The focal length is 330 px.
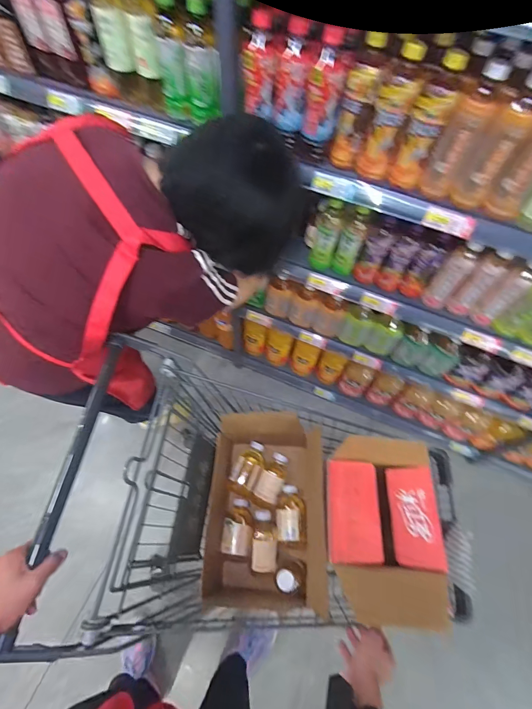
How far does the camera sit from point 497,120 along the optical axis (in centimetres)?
56.6

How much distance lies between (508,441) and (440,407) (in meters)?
0.30

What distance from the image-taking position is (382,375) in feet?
4.35

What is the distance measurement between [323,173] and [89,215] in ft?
1.58

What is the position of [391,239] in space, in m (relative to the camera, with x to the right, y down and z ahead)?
(0.315, -0.287, 0.829)

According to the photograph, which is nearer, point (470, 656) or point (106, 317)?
point (106, 317)

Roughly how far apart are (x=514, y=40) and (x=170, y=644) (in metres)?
1.83

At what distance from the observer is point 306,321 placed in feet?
3.91

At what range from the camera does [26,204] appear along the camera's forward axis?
52.5 centimetres

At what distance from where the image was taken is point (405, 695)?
1285 mm

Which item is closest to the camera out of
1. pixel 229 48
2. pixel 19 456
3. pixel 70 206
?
pixel 70 206

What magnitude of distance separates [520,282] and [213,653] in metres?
1.50

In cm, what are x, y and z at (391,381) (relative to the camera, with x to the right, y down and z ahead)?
(50.3, 10.8, 132.3)

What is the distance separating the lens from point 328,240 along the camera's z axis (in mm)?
891

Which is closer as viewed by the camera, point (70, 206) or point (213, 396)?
point (70, 206)

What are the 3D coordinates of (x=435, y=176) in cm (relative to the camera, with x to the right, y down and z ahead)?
(33.5, -35.3, 65.6)

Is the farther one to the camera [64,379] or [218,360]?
[218,360]

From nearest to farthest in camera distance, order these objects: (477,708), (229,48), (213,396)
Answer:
1. (229,48)
2. (213,396)
3. (477,708)

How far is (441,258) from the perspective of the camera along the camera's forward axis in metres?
0.83

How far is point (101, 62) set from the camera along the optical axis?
75.5cm

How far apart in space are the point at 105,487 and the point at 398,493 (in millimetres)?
1279

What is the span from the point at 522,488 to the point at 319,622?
4.335 feet

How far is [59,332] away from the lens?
0.63m
